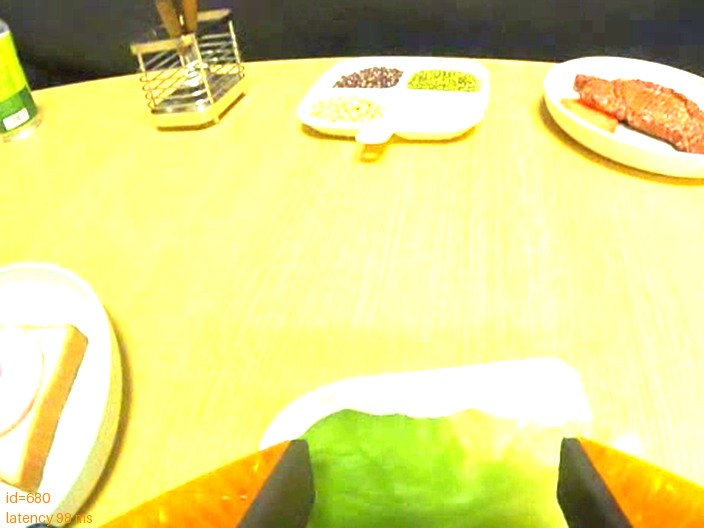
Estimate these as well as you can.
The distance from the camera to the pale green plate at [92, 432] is 186 mm.
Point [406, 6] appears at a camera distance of 535 mm.
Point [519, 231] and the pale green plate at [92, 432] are 257 mm apart.
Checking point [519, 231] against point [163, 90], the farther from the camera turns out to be point [163, 90].
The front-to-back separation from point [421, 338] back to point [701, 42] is 254 mm.
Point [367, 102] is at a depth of 410 mm.
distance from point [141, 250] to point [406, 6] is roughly 450 mm
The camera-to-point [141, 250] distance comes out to 316 mm.
